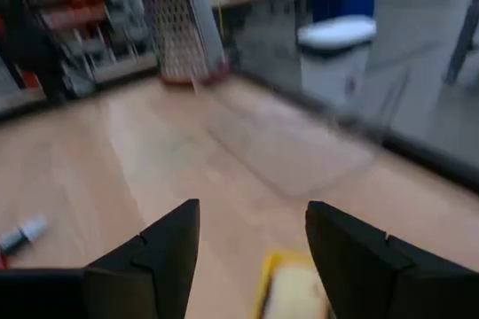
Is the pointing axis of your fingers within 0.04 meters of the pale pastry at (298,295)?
nope
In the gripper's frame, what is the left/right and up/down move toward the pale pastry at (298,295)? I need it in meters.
The gripper should go 0.038 meters right and 0.093 meters down.
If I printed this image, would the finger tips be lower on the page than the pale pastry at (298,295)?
Nope.
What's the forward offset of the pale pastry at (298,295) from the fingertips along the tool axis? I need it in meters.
Around 0.049 meters forward.
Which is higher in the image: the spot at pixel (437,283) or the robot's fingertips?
The robot's fingertips are higher in the image.
